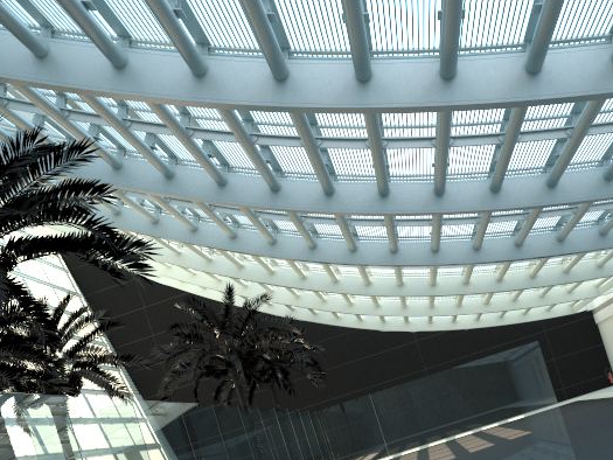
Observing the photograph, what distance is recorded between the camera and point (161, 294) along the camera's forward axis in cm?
4379

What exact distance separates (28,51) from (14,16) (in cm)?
104

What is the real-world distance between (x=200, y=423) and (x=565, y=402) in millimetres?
24066

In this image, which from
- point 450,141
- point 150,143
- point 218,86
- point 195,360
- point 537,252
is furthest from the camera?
point 195,360

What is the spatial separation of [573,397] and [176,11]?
3368cm

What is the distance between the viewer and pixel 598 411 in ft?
80.2

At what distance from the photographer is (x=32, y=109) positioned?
16.0 meters

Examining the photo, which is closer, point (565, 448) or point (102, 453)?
point (102, 453)

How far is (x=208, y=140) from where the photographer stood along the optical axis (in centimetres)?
1706

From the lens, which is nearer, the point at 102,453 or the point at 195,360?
the point at 102,453

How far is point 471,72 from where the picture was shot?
12038mm

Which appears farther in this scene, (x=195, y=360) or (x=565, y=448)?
(x=195, y=360)

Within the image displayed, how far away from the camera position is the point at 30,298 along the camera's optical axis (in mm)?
14702

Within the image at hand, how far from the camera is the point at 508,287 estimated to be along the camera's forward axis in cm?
2962

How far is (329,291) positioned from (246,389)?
480 inches

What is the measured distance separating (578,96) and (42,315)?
7917mm

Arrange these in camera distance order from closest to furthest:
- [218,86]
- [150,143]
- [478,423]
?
[218,86]
[150,143]
[478,423]

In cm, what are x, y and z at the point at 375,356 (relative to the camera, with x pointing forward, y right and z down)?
(4230, 287, 524)

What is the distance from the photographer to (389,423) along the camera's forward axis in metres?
40.4

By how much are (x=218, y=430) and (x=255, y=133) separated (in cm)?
711

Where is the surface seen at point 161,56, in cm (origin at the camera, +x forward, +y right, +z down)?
(1249, -168, -196)

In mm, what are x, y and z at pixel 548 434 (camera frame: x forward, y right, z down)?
(21182, 5148, 4303)

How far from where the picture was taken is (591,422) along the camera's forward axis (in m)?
20.9
